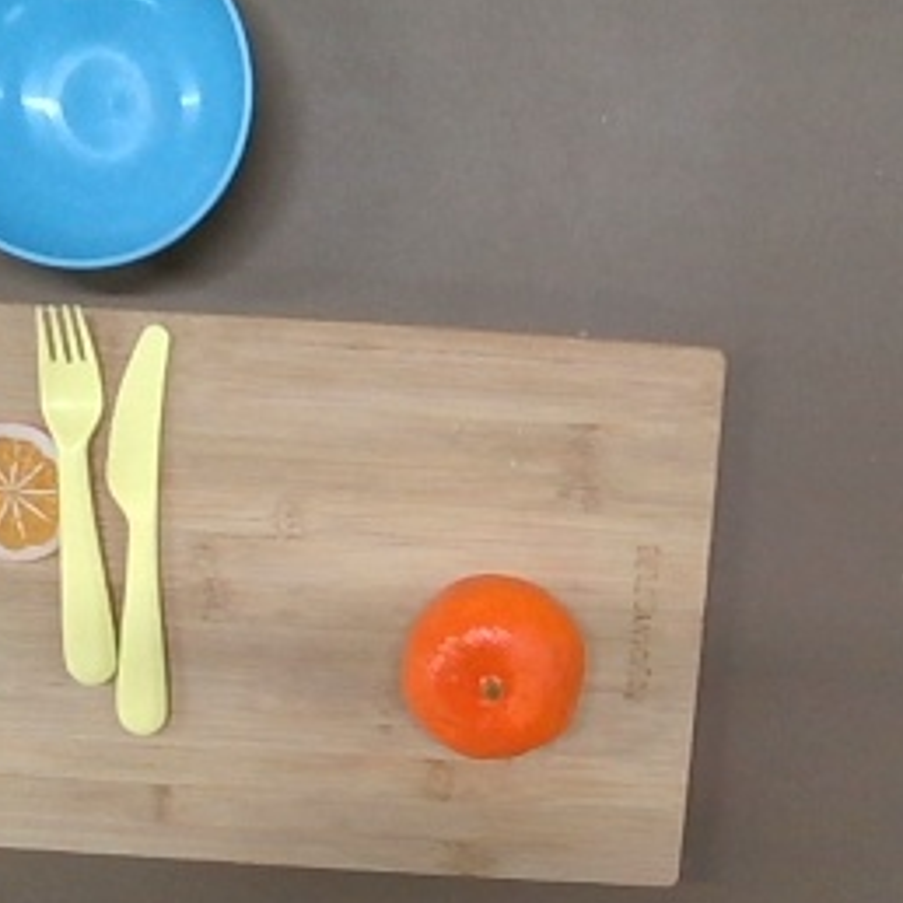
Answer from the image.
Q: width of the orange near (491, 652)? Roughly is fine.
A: Approx. 3 in
